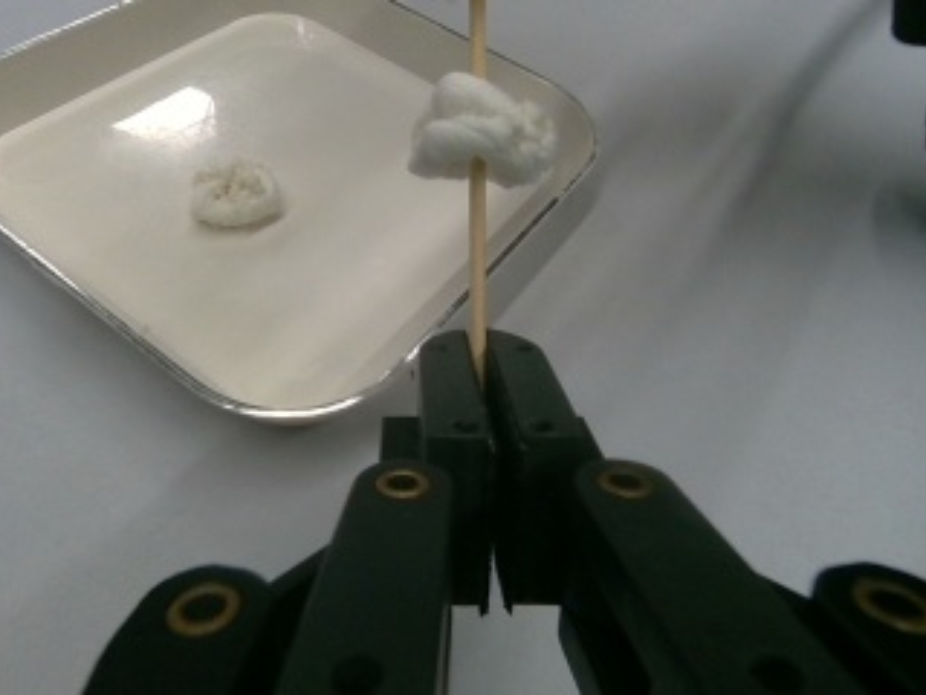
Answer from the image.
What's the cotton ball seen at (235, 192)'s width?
Approx. 2 cm.
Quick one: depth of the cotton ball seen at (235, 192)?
Approx. 17 cm.
